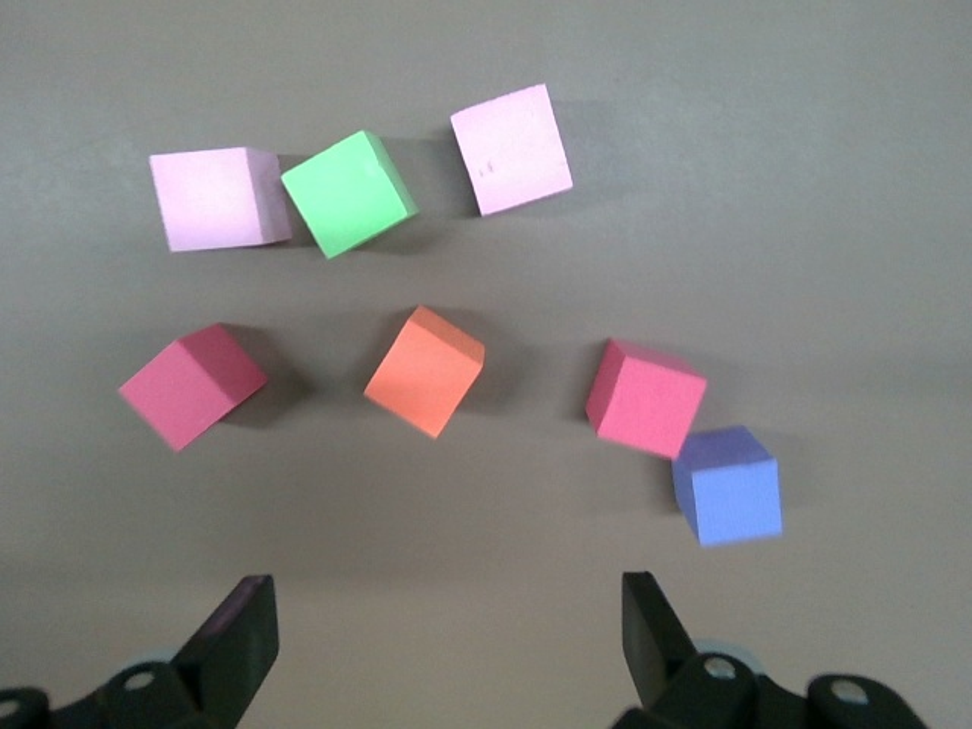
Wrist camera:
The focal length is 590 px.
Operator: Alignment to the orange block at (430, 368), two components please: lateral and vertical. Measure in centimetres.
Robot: left: 2.7 cm, then up: 3.2 cm
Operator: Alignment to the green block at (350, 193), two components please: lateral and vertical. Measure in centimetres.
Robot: left: 7.4 cm, then up: 14.4 cm
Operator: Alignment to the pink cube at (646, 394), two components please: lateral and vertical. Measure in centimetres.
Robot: right: 11.9 cm, then up: 1.4 cm
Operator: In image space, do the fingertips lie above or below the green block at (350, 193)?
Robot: below
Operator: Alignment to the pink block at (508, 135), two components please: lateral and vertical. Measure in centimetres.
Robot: right: 2.4 cm, then up: 17.7 cm
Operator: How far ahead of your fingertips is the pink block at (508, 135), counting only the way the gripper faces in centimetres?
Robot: approximately 21.4 cm
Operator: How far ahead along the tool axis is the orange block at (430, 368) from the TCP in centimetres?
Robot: approximately 23.7 cm
